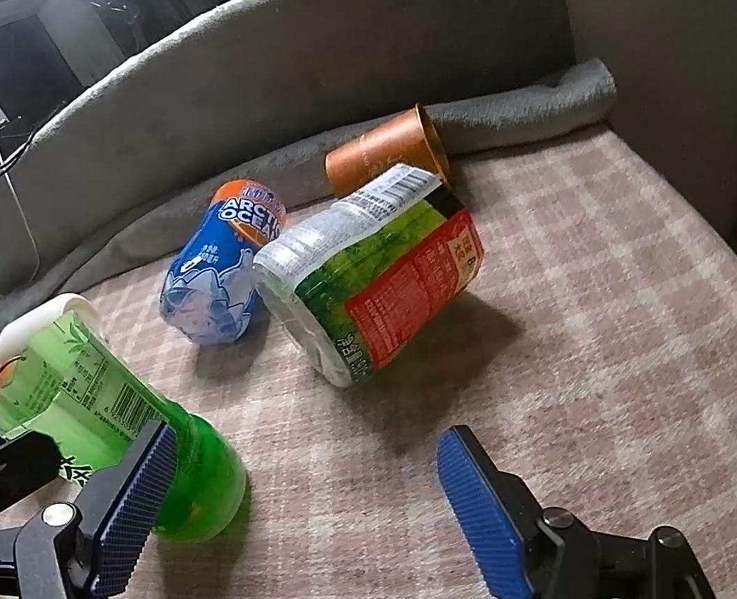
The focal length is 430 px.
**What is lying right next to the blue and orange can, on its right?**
A container with a green and red label

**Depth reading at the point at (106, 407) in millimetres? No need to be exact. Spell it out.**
One hundred thirty-one millimetres

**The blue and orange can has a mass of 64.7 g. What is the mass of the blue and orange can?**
64.7 g

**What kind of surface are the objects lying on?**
They are lying on a soft, fabric-covered surface like a sofa or bed.

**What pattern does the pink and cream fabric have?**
A checked (plaid) pattern

